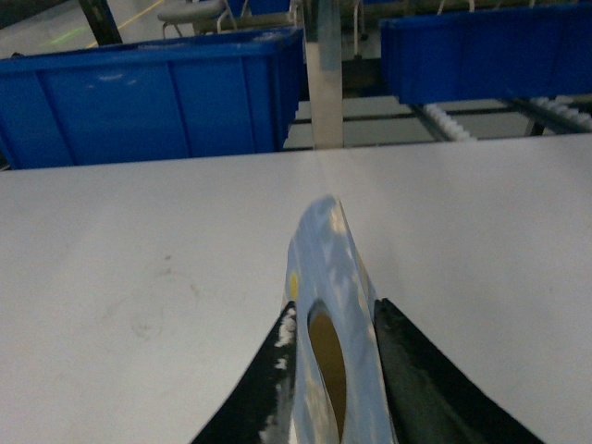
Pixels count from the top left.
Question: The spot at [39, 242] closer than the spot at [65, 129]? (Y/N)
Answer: Y.

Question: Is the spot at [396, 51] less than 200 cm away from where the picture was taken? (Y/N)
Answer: Y.

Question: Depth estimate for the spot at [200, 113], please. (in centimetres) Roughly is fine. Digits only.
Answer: 52

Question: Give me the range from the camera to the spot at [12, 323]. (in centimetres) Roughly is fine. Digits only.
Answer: 31

